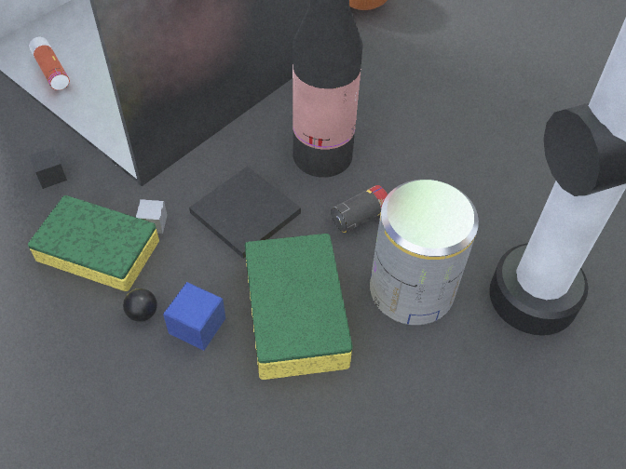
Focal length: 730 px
Q1. Would you say the tile located at (245, 210) lies more than 41 centimetres from where the camera is? Reply YES or NO.
A1. YES

Q2. I need the actual distance from the ball located at (140, 304) to the point at (274, 40), not the on-screen one. Use centimetres.
A2. approximately 30.7 centimetres

Q3. How far is the ball located at (140, 304) from me, looking through this camera (centimetres)?
A3. approximately 59.4 centimetres

Q4. Could you tell me how far apart the block located at (153, 213) and the sponge located at (297, 306) really are (centimetres)?
A4. approximately 16.8 centimetres

Q5. Estimate the camera's range to the point at (540, 198). Use centimetres.
A5. approximately 70.3 centimetres

Q6. What's the range from the camera to the block located at (153, 213) (centimetres)?
A6. approximately 65.5 centimetres

Q7. Work out how far the point at (474, 194) is from the camera's viewpoint. Use centimetres.
A7. approximately 70.4 centimetres

